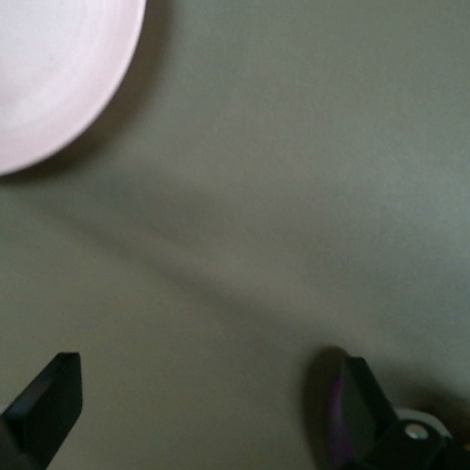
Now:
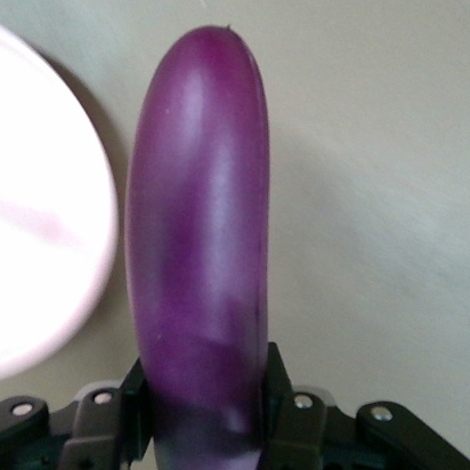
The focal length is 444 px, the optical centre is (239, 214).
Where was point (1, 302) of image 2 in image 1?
[22, 107]
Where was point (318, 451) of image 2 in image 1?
on the gripper
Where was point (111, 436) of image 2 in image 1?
on the gripper
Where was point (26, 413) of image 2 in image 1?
on the gripper
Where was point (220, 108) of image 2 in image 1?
out of view
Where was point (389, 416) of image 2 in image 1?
on the gripper
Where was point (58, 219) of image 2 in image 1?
[86, 12]
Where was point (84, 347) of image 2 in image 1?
[109, 171]
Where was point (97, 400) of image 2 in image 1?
on the gripper
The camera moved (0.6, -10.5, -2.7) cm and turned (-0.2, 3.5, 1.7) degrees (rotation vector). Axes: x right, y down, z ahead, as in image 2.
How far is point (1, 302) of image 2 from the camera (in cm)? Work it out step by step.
In image 1: (22, 107)
Lens distortion: small
Without the rotation = (22, 107) rotated by (0.2, -3.5, -1.7) degrees = (-16, 109)
Disparity in y = 109 − 302 = -193 px
Pixels from centre = 109 − 214 = -105 px
Depth = (focal length × move down − pixels from centre × move ahead) / disparity = (444 × (-10.5) − (-105) × (-2.7)) / (-193) = (-4662 − 283.5) / (-193) = -4945.5 / (-193) = 25.6 cm
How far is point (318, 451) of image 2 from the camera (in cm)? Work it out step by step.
In image 1: it moves with the camera, so can't triangulate
Estimated depth ≈ 9.0 cm
